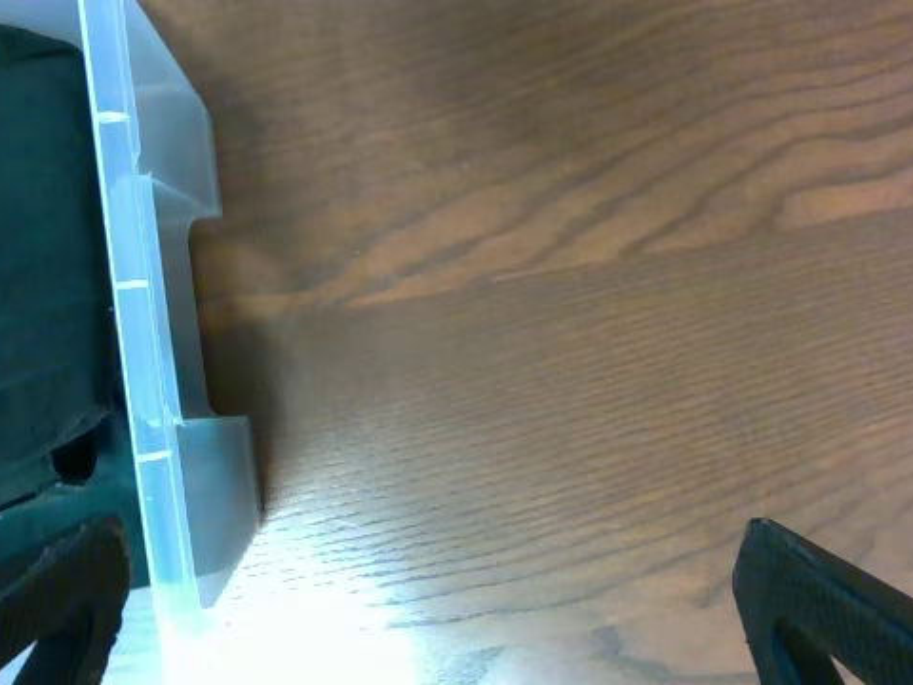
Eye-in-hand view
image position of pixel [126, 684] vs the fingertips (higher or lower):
lower
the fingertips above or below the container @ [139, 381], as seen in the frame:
below
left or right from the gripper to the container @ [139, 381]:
left
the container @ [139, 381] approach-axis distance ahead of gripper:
3.5 in
